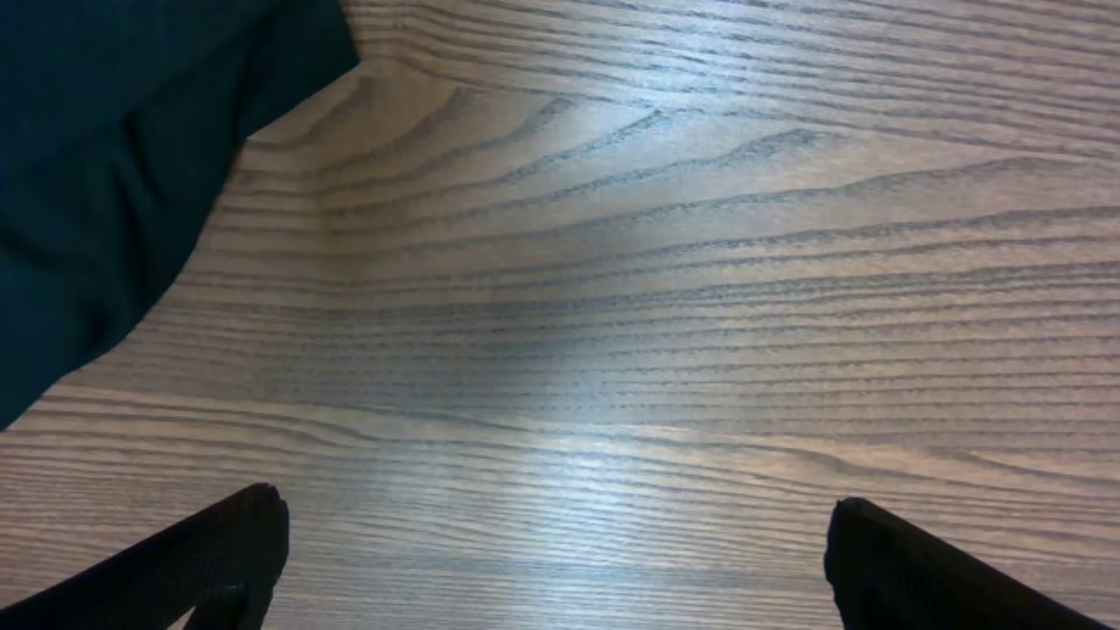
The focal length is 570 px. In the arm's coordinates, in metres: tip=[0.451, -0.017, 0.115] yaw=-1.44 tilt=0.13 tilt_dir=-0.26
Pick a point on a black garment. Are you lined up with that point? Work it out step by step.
Black garment: at (146, 81)
Spot straight below the gripper: (544, 299)
Gap right in the image ≈ -0.112 m
Gap up in the image ≈ 0.072 m
Image right, in the arm's axes = (cos(yaw), sin(yaw)) = (cos(-1.44), sin(-1.44)) = (0.130, -0.991)
Image up, in the arm's axes = (-sin(yaw), cos(yaw)) = (0.991, 0.130)
Move = gap right · image right + gap up · image up = -0.112 · (0.130, -0.991) + 0.072 · (0.991, 0.130) = (0.057, 0.120) m
New position = tip + move = (0.451, -0.017) + (0.057, 0.120) = (0.508, 0.103) m
Distance to move = √(0.057² + 0.120²) = 0.133 m
Lined up (within 0.02 m)? 0.133 ≥ 0.02, so no
